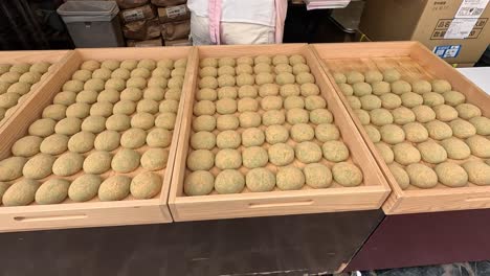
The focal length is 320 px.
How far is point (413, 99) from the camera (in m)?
0.785
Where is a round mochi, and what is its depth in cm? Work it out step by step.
Location: (451, 175)
Opposite edges: (435, 167), (467, 181)
Size in the image = sqrt((467 - 435)^2 + (181 - 167)^2) = 35 px
Real size ≈ 6.8 cm
Distance from the camera = focal length * real size / size in the image = 320 * 6.8 / 35 = 62.2 cm
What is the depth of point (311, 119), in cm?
72.6
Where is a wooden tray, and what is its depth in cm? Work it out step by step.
Location: (275, 199)
Opposite edges: (179, 140), (384, 180)
Size in the image = sqrt((384 - 179)^2 + (180 - 140)^2) = 209 px
Real size ≈ 35.6 cm
Distance from the camera = focal length * real size / size in the image = 320 * 35.6 / 209 = 54.5 cm
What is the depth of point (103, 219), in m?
0.527
